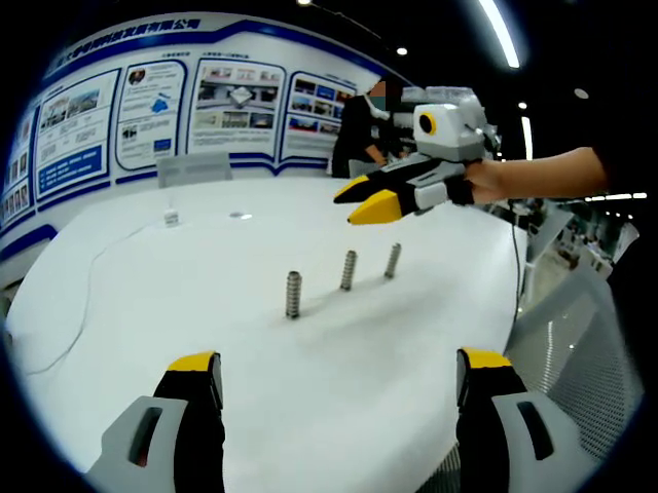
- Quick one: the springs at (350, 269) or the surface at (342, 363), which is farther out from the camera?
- The springs at (350, 269)
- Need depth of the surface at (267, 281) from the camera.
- 29.3 cm
